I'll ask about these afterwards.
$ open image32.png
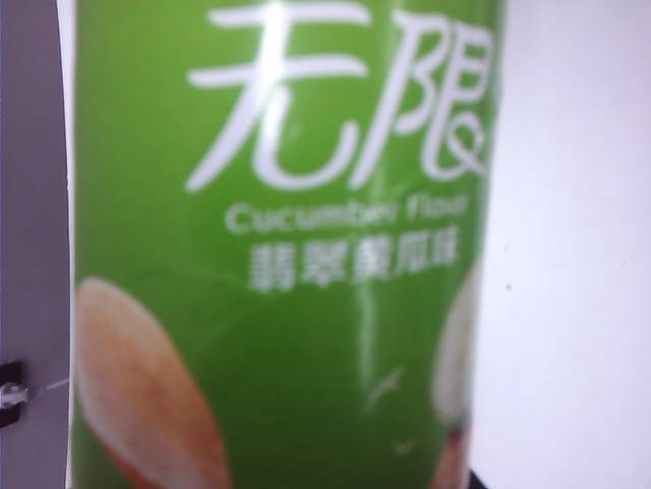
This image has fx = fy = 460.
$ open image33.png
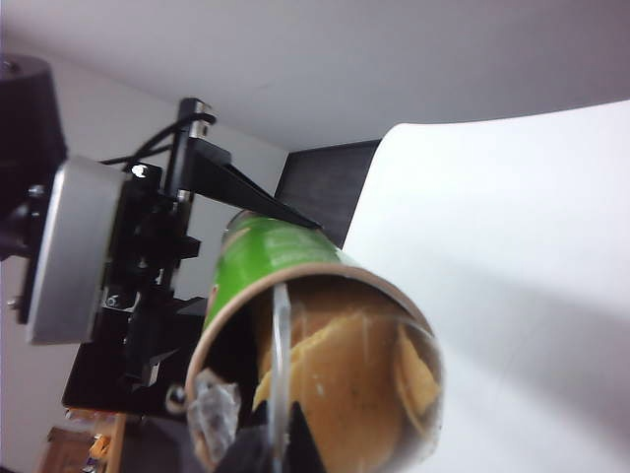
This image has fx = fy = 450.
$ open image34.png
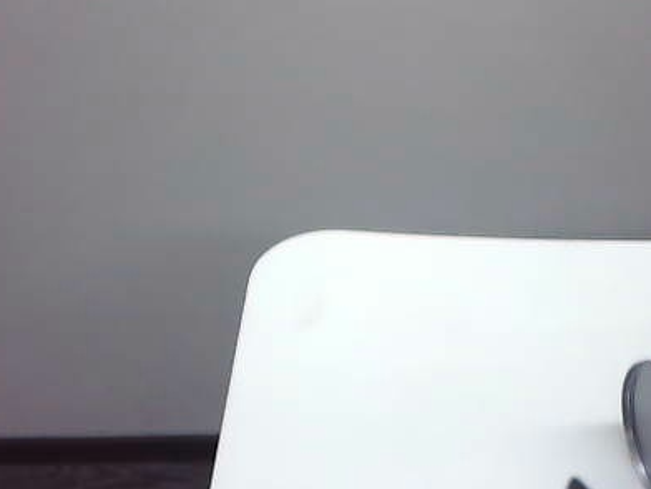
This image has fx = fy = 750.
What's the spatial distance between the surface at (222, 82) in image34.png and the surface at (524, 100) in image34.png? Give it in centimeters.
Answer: The straight-line distance between the surface at (222, 82) in image34.png and the surface at (524, 100) in image34.png is 33.0 cm.
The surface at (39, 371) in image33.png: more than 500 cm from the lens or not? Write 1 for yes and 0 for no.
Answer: 0
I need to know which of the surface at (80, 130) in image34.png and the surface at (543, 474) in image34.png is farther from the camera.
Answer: Of the surface at (80, 130) in image34.png and the surface at (543, 474) in image34.png, the one with the larger depth is the surface at (80, 130) in image34.png.
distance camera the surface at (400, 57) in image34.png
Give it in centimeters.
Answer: The range from the camera to the surface at (400, 57) in image34.png is 78.5 cm.
